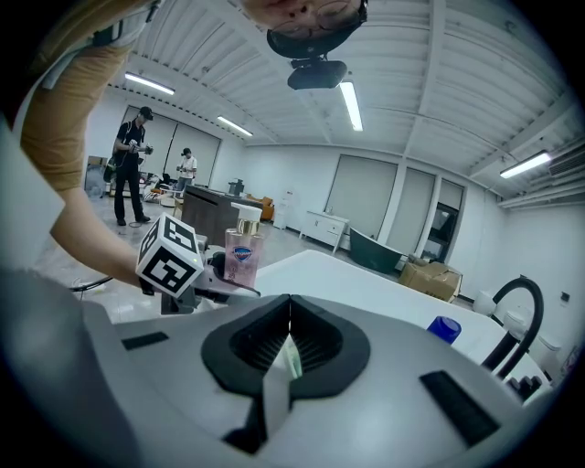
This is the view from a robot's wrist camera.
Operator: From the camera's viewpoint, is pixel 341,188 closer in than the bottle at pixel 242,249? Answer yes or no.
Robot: No.
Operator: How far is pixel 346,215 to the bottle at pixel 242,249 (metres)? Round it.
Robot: Around 3.47 metres.
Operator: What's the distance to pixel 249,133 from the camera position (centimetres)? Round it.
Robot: Around 334 centimetres.
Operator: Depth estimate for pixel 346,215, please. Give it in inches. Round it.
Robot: Around 132 inches.
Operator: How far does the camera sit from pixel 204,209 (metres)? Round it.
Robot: Around 0.97 metres.
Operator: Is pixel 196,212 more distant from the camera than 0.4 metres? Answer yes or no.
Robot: Yes.
